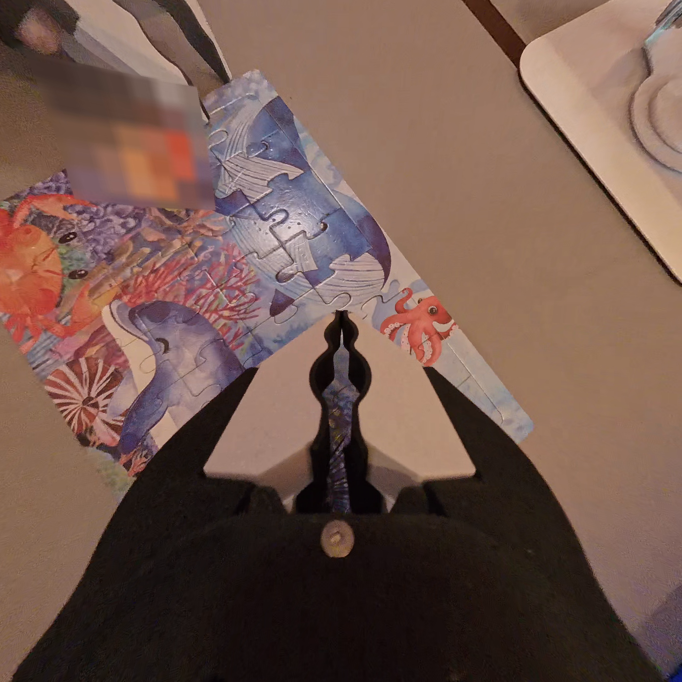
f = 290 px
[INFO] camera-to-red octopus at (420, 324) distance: 18cm
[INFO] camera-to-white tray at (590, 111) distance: 21cm
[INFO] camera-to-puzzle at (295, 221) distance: 19cm
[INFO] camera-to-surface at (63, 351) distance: 16cm
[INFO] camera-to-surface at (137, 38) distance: 15cm
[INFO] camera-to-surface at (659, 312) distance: 19cm
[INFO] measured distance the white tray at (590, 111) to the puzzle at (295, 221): 23cm
